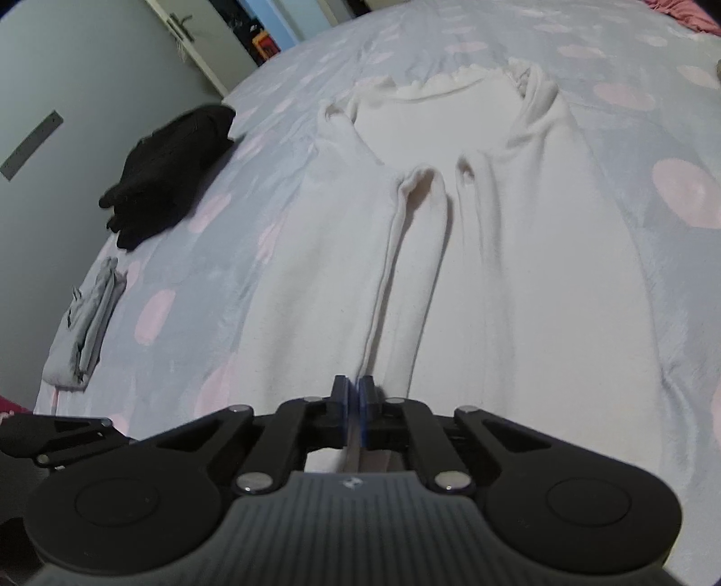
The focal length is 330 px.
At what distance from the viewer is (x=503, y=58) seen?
323 mm

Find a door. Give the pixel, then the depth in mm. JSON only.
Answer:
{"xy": [212, 43], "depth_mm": 1555}

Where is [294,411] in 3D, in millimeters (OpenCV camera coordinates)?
(-17, 30, 90)

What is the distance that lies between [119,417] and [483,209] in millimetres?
370

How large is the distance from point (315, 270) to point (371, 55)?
1.856ft

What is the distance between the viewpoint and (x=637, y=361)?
0.113m

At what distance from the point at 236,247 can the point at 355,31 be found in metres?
0.911

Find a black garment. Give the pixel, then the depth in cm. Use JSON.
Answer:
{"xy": [166, 176], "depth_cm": 37.5}

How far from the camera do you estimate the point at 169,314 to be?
31.0 centimetres

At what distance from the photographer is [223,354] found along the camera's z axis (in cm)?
23.9

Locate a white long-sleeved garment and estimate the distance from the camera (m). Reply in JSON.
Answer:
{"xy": [517, 270], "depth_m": 0.177}

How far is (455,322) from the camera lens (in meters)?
0.170

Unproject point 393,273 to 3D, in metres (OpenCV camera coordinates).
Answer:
(0.020, -0.016, 0.180)

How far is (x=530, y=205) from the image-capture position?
19.4 cm

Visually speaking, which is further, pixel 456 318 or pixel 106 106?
pixel 106 106

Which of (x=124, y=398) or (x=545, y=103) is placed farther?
(x=124, y=398)

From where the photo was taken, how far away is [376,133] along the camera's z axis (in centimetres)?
31.4

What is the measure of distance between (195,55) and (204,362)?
6.682 feet

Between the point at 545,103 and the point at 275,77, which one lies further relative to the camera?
the point at 275,77

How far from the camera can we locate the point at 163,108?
1463 mm
